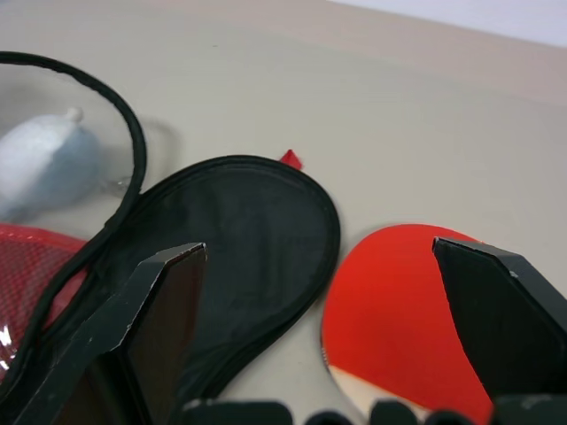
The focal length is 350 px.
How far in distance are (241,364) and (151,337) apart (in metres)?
0.161

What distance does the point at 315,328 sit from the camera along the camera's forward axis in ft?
0.769

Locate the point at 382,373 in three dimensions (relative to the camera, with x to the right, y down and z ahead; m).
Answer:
(0.060, 0.094, 0.203)

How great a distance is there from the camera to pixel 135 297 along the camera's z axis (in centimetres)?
6.6

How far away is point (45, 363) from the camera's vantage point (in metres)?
0.210

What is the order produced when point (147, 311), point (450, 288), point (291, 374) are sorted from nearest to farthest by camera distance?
point (147, 311) → point (450, 288) → point (291, 374)

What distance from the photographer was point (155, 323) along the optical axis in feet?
0.221

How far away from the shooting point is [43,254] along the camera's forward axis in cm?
23.9

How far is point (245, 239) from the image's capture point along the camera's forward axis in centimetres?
26.8

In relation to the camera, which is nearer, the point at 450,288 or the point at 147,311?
the point at 147,311

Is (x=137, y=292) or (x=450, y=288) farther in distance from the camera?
(x=450, y=288)

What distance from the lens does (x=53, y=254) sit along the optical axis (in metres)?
0.241

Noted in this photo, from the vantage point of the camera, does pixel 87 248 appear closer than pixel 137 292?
No

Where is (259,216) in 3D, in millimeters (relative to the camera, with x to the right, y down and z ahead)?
(-15, 3, 282)

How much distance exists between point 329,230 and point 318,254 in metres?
0.023

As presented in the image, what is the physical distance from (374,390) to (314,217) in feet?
0.427

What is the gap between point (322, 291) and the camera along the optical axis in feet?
0.812

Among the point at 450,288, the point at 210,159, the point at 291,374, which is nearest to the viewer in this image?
the point at 450,288

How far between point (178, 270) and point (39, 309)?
0.197 meters

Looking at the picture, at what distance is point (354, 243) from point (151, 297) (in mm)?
225

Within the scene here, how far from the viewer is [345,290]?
234 millimetres

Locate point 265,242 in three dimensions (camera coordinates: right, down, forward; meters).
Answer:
(-0.010, 0.023, 0.267)

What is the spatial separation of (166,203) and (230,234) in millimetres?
63
